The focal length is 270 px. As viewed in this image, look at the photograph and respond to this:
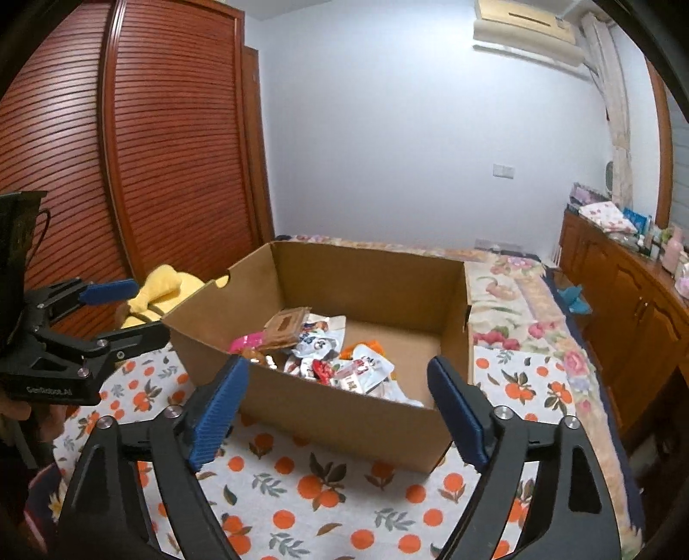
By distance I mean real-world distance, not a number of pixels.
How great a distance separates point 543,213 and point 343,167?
1.621m

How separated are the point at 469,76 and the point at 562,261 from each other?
1526 mm

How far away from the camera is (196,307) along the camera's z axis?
0.946 ft

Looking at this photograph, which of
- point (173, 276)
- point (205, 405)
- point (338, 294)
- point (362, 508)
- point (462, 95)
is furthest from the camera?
point (462, 95)

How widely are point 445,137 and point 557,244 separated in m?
1.228

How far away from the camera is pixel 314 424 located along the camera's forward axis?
0.208m

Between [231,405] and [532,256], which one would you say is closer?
[231,405]

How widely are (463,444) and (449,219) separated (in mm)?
2038

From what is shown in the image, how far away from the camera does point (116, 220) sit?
59.1cm

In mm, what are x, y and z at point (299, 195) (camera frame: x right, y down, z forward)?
(-330, -774, 2174)

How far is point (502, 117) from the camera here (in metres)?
1.315

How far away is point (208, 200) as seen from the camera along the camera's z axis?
96.3 centimetres

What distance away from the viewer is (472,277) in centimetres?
106.8

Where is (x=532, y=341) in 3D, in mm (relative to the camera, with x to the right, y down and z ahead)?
(625, 179, 670)

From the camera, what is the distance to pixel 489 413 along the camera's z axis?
0.225ft

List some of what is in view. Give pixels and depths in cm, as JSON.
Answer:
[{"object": "floral quilt", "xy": [513, 302], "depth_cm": 87.1}]

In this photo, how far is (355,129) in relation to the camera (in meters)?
1.741

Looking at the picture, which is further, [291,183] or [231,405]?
[291,183]
